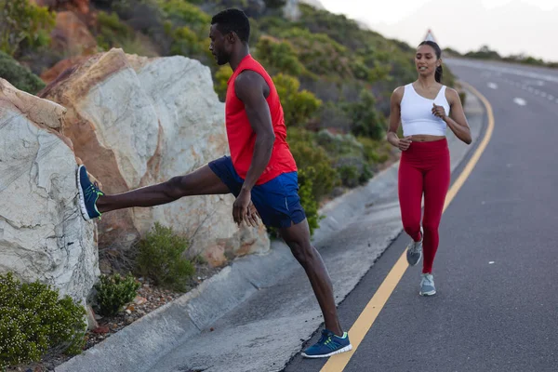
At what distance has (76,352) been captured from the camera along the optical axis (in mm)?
4793

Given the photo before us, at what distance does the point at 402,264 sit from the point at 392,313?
1.74 meters

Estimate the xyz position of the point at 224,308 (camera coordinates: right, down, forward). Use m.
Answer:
(-0.49, 1.10, 6.77)

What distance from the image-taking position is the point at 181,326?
19.8 ft

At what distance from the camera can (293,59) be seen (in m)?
20.5

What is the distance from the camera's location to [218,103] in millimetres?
8062

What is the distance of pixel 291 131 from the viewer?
13469 millimetres

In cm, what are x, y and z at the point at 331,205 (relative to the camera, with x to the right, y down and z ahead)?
(78, 28, 1126)

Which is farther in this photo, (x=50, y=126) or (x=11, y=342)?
(x=50, y=126)

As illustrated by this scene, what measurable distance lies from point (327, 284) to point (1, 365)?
2010 mm

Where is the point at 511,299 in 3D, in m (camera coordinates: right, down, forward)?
(1.85, 0.91, 6.02)

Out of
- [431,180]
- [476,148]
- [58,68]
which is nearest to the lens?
[431,180]

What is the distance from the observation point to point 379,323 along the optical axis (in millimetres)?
5652

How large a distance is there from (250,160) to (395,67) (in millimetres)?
27159

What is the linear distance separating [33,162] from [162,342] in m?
1.69

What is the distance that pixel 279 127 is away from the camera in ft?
15.7

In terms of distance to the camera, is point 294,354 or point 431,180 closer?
point 294,354

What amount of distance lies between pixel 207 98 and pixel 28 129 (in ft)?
10.4

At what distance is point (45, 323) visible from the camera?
15.1 feet

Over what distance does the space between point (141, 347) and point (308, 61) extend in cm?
1930

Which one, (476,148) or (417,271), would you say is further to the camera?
(476,148)

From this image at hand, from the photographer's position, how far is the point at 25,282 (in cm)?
480

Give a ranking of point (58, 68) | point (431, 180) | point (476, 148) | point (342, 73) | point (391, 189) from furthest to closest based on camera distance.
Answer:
1. point (342, 73)
2. point (476, 148)
3. point (391, 189)
4. point (58, 68)
5. point (431, 180)
